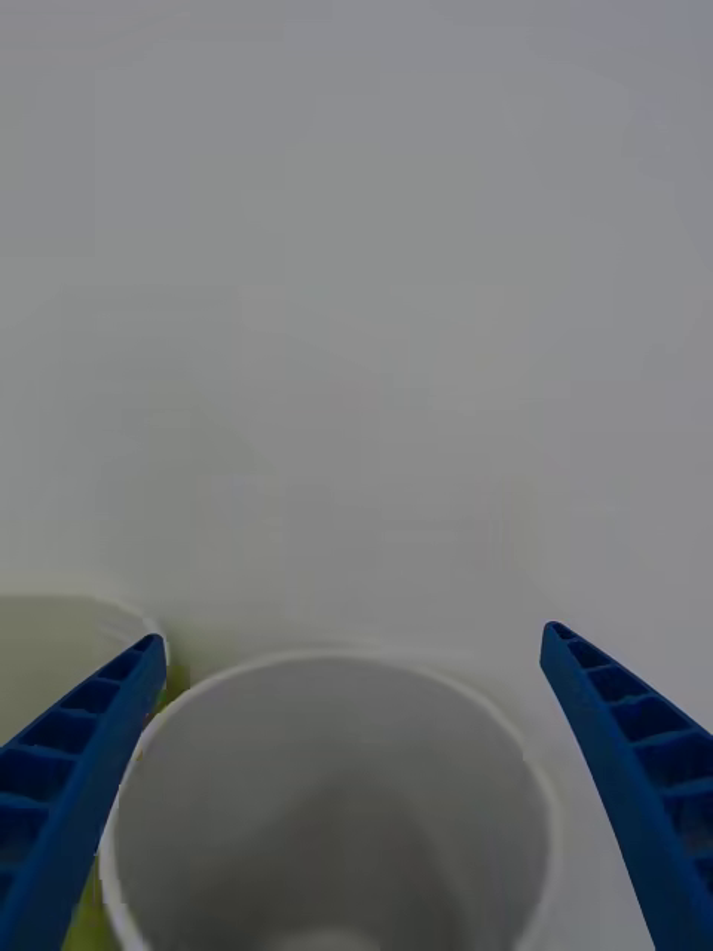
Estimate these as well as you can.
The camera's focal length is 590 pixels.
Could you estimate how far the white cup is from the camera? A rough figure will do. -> approx. 37 cm
